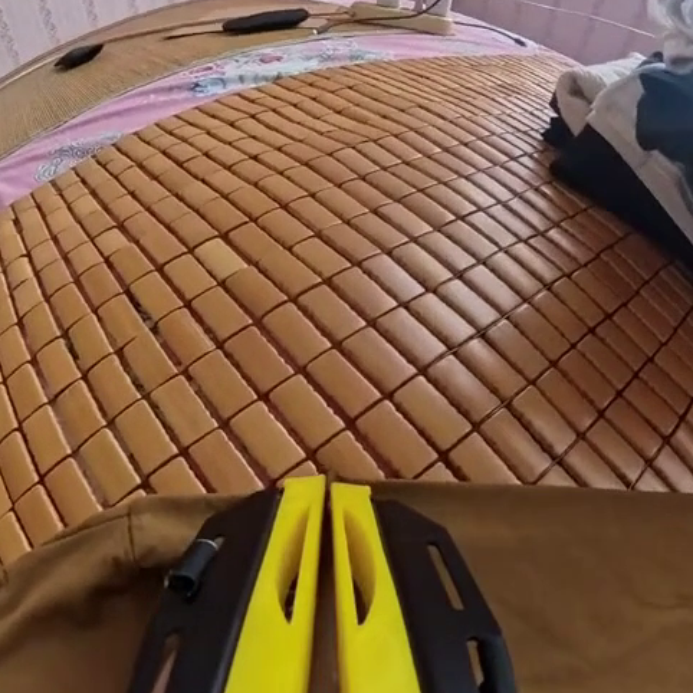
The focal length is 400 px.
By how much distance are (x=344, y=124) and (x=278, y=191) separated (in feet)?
0.423

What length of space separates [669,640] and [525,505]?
107mm

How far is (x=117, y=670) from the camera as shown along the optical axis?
4.55 inches

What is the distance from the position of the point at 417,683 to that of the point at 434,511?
4.47 inches

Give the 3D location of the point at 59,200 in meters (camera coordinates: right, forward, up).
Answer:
(-0.243, 0.303, 0.147)

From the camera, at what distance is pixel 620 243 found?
0.939 ft

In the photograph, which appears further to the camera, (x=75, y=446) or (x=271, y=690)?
(x=75, y=446)

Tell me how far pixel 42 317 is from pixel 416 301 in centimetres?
22.9

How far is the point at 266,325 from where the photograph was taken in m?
0.214

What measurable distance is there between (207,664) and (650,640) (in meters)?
0.203

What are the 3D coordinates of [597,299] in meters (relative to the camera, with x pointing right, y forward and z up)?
(0.163, 0.244, 0.041)

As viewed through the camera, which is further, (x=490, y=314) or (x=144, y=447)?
(x=490, y=314)

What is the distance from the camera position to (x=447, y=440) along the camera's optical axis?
0.179m

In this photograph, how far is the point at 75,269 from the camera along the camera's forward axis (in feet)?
0.801

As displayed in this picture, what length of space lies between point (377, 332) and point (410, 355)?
0.070 ft

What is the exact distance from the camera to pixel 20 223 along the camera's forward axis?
0.940ft

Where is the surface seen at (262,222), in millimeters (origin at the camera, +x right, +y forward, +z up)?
(-54, 265, 84)

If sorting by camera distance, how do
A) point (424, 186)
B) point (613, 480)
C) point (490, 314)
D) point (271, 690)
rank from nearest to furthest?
1. point (271, 690)
2. point (613, 480)
3. point (490, 314)
4. point (424, 186)

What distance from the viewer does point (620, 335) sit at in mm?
228

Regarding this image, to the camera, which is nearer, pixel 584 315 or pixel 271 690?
pixel 271 690

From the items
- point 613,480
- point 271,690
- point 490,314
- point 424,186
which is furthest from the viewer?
point 424,186

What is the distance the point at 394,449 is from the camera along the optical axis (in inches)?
6.93

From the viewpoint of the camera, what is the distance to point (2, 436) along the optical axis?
17.3 centimetres
